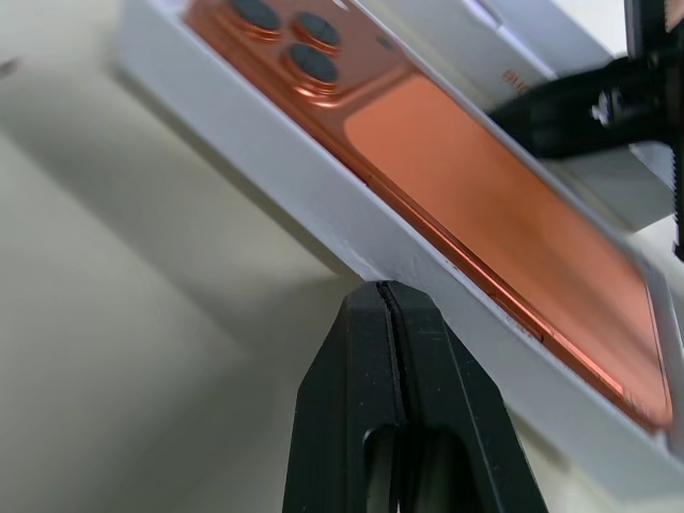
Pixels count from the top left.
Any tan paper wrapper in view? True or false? false
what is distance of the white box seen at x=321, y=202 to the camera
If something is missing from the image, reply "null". 98 mm
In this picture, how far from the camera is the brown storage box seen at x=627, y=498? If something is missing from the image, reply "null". null
